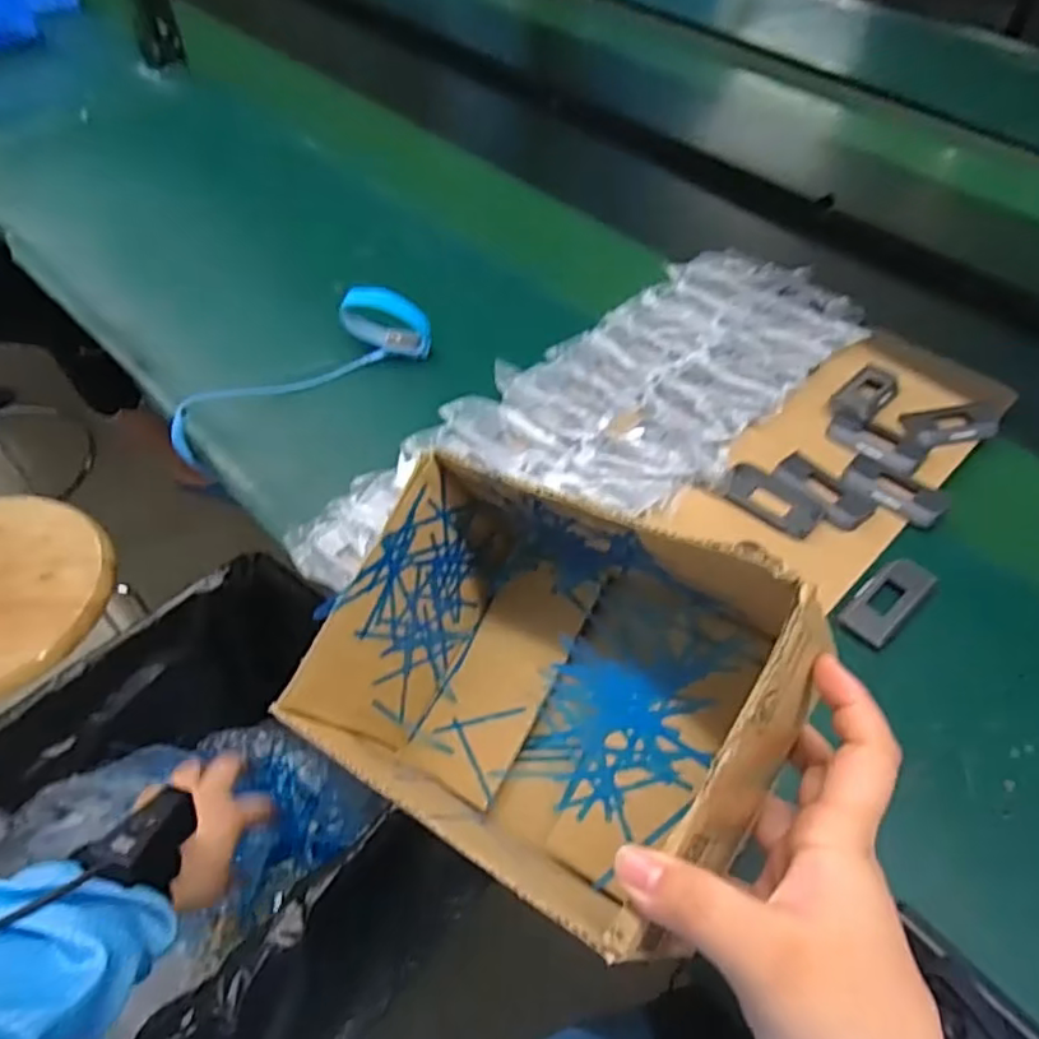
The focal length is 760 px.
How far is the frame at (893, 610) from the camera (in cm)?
50.9
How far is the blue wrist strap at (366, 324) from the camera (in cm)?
62.5
